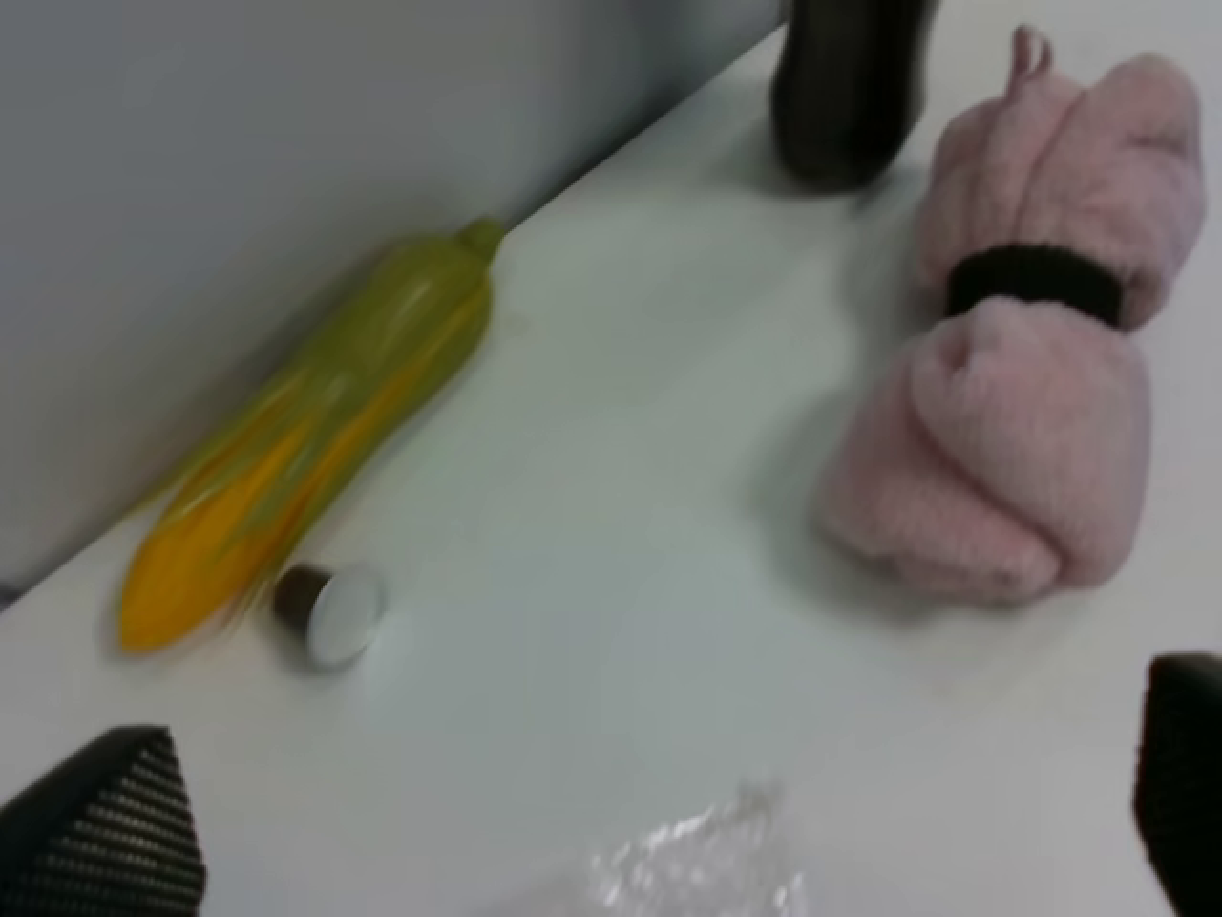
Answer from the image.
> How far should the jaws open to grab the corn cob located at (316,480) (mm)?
46 millimeters
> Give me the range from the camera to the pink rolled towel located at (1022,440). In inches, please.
14.2 inches
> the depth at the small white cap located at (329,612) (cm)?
41.2 centimeters
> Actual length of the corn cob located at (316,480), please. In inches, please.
9.0 inches
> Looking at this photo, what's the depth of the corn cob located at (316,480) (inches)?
16.8 inches
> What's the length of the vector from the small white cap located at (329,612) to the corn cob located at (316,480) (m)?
0.049 meters
